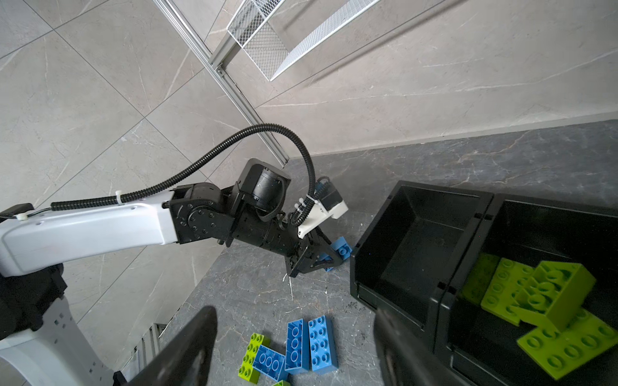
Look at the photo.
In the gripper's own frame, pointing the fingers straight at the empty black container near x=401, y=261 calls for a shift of 16.8 centimeters to the right and 15.4 centimeters down.
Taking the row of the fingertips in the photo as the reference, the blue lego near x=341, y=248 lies above it.
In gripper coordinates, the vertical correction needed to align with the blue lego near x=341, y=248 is 18.5 centimeters down.
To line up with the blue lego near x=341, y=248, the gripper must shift right.
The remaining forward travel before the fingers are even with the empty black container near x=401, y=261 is 19.4 centimeters.
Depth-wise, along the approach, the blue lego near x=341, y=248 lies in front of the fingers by 25.8 centimeters.
